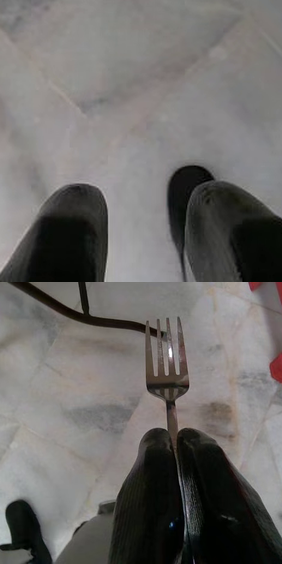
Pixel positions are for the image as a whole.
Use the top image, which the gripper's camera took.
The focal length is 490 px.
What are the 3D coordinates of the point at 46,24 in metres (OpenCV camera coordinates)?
(-0.130, -0.159, 0.672)

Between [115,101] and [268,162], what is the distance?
213mm

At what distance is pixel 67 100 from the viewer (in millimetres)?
662

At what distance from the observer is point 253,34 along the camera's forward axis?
647 millimetres

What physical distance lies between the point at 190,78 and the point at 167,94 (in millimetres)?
36

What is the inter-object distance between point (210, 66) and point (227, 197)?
576 mm

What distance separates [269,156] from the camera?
636 mm

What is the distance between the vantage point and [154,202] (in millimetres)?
643

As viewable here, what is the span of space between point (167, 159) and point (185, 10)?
0.647 feet

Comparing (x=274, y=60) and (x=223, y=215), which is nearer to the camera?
(x=223, y=215)

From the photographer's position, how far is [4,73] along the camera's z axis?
673mm

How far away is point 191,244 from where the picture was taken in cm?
10.2

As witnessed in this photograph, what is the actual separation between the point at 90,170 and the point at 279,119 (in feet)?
0.832

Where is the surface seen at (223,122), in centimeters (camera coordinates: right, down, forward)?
(10.6, -2.2, 64.2)

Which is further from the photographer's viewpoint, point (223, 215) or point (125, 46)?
point (125, 46)

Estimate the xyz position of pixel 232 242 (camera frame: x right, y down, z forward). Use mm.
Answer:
(13, 15, 72)

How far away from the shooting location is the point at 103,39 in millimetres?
663

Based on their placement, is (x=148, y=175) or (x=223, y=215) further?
(x=148, y=175)

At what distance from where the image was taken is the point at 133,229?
644 millimetres

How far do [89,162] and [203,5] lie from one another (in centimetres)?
25.6

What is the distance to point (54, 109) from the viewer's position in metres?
0.663
